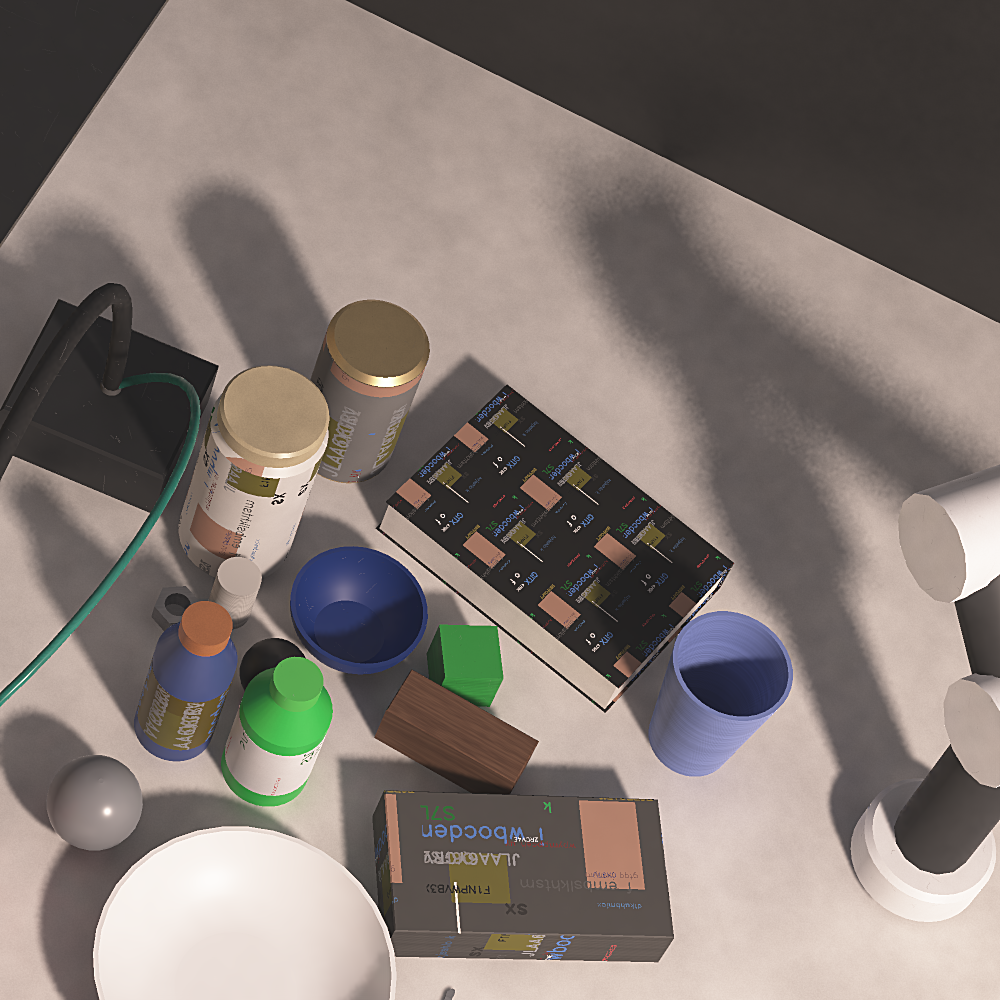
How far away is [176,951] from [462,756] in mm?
215

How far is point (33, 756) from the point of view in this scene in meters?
2.04

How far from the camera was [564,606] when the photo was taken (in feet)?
7.04

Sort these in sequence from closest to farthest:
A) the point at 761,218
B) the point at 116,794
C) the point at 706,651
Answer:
1. the point at 116,794
2. the point at 706,651
3. the point at 761,218

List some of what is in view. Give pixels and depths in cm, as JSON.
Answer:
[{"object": "nut", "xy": [169, 598], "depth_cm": 210.9}, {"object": "ball", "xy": [94, 802], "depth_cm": 197.2}]

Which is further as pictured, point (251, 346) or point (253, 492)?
point (251, 346)

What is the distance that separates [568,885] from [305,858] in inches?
6.32

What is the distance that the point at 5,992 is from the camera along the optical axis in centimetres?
195.5

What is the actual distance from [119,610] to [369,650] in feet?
0.52

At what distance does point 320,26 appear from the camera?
7.858 feet

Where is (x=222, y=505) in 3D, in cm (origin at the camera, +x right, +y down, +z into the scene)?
(-17.0, 0.3, 206.4)

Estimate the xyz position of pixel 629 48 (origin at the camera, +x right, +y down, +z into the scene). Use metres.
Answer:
(0.090, -0.313, 2.337)

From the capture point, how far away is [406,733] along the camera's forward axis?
2079 mm

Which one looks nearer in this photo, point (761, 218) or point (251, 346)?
point (251, 346)

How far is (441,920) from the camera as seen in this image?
2.00m

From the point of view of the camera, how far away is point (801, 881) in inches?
83.40

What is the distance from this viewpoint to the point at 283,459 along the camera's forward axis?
2016 millimetres

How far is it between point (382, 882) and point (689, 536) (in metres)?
0.33
